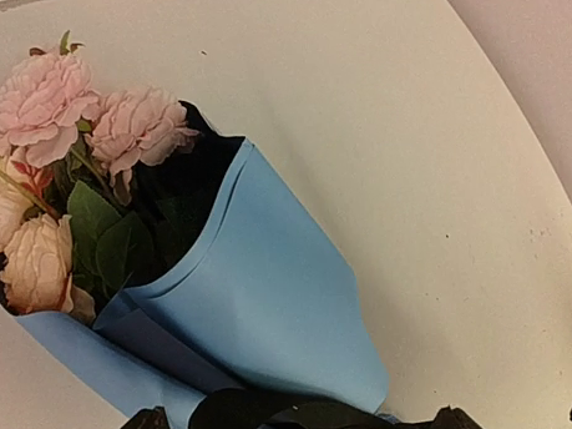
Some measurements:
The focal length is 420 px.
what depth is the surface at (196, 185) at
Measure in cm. 23.2cm
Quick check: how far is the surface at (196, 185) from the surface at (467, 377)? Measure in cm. 30.1cm
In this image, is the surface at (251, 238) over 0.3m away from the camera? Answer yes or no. no
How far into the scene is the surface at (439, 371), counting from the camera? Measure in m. 0.341m
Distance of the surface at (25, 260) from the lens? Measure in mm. 185mm
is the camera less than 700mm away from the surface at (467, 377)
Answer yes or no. yes
